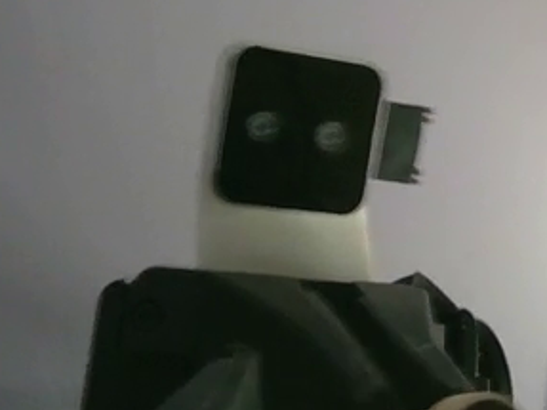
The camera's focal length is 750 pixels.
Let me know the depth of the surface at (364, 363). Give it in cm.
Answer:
12.7 cm.
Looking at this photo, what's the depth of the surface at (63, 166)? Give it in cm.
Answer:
72.0 cm.
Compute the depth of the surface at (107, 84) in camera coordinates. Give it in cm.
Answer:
70.7 cm.
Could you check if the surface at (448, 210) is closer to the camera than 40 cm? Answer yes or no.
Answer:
No.
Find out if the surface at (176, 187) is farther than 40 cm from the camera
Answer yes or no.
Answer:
Yes.
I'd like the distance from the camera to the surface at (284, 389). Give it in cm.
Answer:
14.0 cm.
